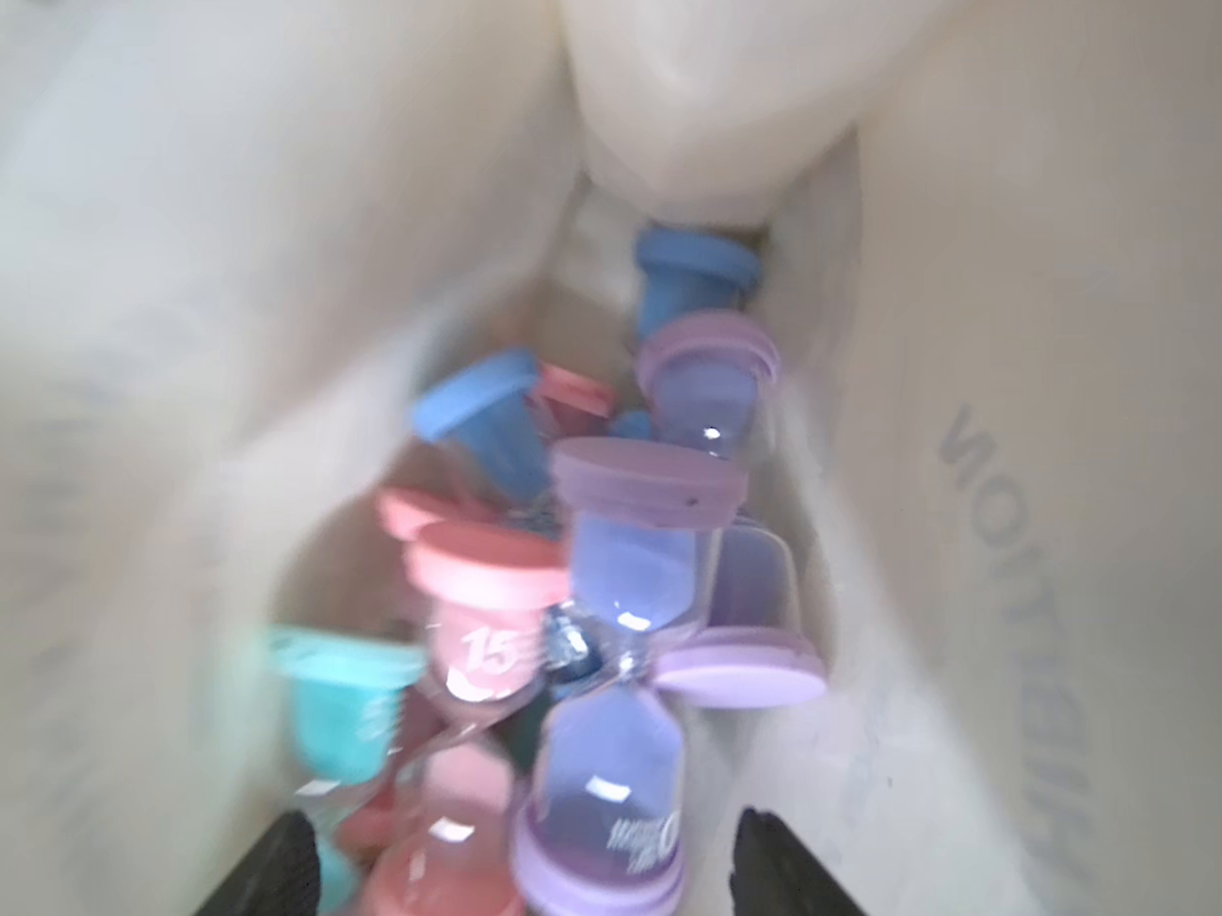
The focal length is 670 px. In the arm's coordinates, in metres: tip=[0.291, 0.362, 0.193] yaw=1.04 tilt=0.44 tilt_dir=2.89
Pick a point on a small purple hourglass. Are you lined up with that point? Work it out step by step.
Small purple hourglass: pixel (600, 834)
Spot straight below the gripper: (596, 647)
Offset right in the picture: about 0.003 m
Offset up in the picture: about -0.034 m
Picture right, in the arm's axes = (cos(yaw), sin(yaw)) = (cos(1.04), sin(1.04)) = (0.506, 0.862)
Picture up, in the arm's axes = (-sin(yaw), cos(yaw)) = (-0.862, 0.506)
Move = offset right * picture right + offset up * picture up = 0.003 * (0.506, 0.862) + (-0.034) * (-0.862, 0.506) = (0.031, -0.015) m
Target = tip + move = (0.291, 0.362) + (0.031, -0.015) = (0.322, 0.347) m
Distance to move = sqrt(0.031^2 + (-0.015)^2) = 0.034 m
Lined up (within 0.02 m)? 0.034 >= 0.02, so no
